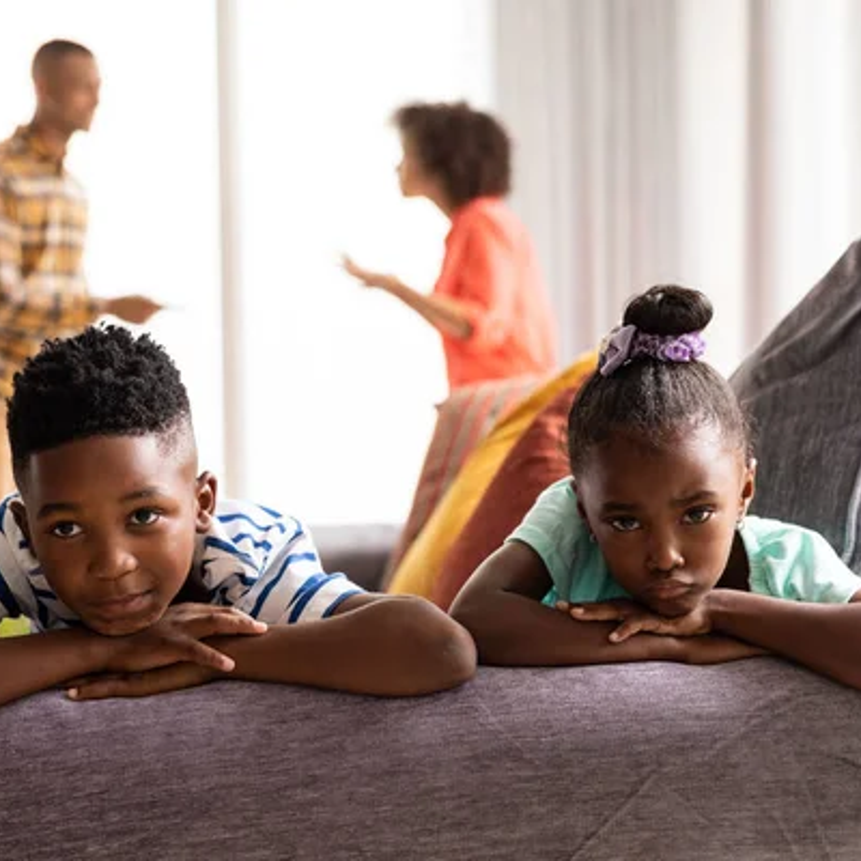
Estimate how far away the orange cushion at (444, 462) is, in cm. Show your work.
Endpoints: (539, 377), (380, 585)
Real size ≈ 41.0 cm
Size in pixels = sqrt((539 - 380)^2 + (585 - 377)^2) = 262 px
Focal length ≈ 1580 px
Distance = focal length * real size / size in pixels = 1580 * 41.0 / 262 = 247.3 cm
